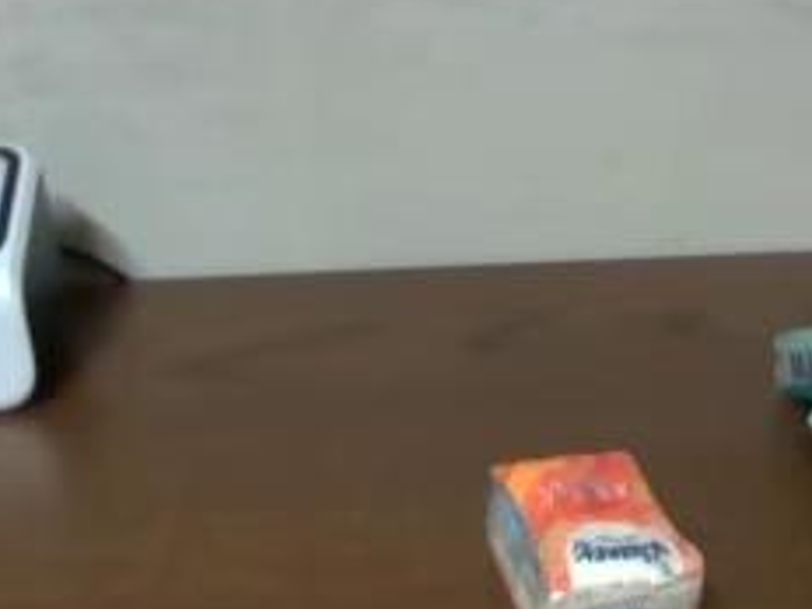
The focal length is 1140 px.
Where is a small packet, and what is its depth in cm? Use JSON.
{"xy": [596, 558], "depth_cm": 35.2}
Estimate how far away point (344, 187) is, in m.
0.595
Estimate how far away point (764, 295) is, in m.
0.578
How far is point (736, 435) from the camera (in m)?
0.464
